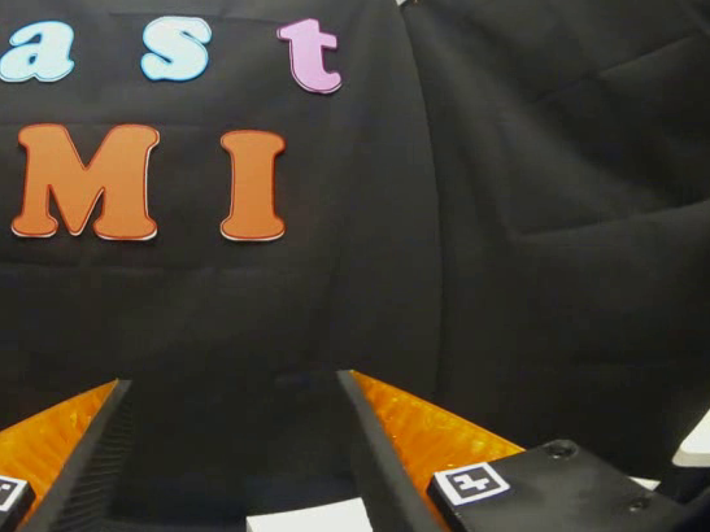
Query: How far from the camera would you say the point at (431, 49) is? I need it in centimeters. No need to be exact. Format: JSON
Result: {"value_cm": 126}
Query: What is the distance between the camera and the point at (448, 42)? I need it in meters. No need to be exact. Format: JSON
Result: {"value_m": 1.22}
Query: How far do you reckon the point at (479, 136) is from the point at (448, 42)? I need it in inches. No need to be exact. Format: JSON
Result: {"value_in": 16}
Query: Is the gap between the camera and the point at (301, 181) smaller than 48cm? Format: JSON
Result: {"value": false}
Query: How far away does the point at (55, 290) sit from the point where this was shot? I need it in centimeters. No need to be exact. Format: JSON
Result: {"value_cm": 90}
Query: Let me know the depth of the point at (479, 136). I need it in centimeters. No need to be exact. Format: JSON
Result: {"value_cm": 118}
